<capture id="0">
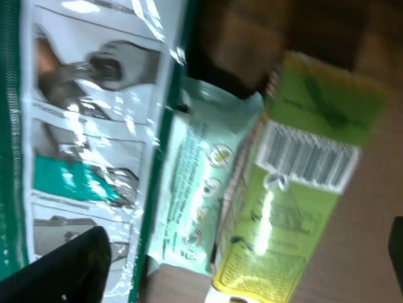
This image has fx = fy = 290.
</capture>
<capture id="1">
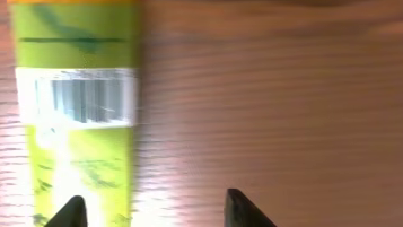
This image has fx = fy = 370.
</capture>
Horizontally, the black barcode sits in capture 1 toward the left.
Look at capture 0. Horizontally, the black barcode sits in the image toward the right.
